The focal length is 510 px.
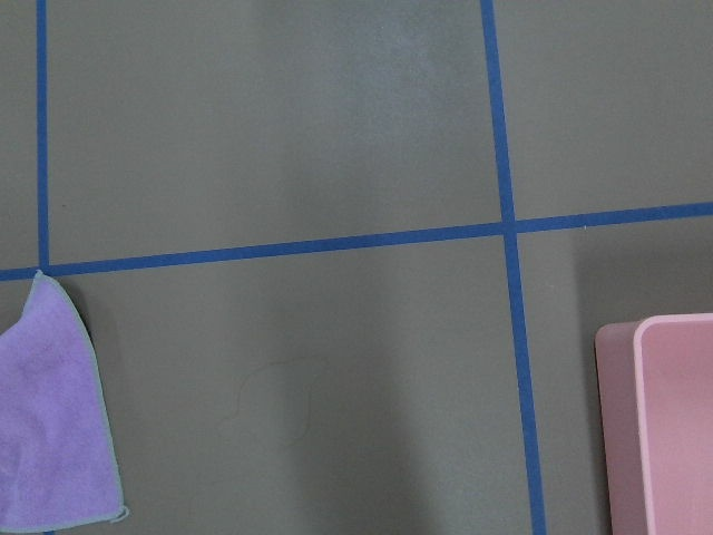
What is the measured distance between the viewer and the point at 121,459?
0.437m

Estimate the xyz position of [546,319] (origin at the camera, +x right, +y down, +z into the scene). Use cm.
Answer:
(14.6, 4.1, 39.8)

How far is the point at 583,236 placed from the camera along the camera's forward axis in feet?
1.308

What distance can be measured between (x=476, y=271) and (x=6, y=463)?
1.404 feet

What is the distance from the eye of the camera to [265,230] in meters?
0.434

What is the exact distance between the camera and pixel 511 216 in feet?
1.336

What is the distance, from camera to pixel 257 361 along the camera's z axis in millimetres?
427

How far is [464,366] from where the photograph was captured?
404 mm

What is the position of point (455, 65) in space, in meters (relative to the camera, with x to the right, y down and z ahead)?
(0.080, -0.164, 0.422)

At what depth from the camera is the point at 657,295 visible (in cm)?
38.8

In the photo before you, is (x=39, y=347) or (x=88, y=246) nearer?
(x=39, y=347)

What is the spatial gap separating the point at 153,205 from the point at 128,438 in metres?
0.200

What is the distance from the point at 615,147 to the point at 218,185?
32.3cm

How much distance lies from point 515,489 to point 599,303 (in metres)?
0.156

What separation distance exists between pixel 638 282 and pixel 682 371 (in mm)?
72

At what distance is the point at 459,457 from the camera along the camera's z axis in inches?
15.72

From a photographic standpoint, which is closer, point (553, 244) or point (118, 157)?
point (553, 244)

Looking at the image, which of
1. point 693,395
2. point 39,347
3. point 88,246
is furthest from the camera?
point 88,246

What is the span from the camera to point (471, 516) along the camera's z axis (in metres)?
0.395

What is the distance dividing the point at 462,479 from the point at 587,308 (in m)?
0.163

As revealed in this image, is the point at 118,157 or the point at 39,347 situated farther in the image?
the point at 118,157

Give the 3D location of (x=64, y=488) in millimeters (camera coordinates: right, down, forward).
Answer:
(-251, 190, 438)

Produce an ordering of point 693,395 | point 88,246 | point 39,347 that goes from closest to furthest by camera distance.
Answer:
1. point 693,395
2. point 39,347
3. point 88,246
